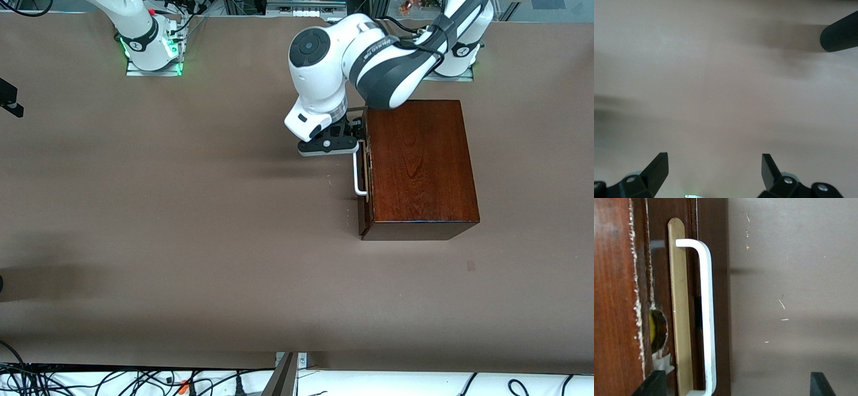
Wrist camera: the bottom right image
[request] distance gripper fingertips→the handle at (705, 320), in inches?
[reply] 3.3 in
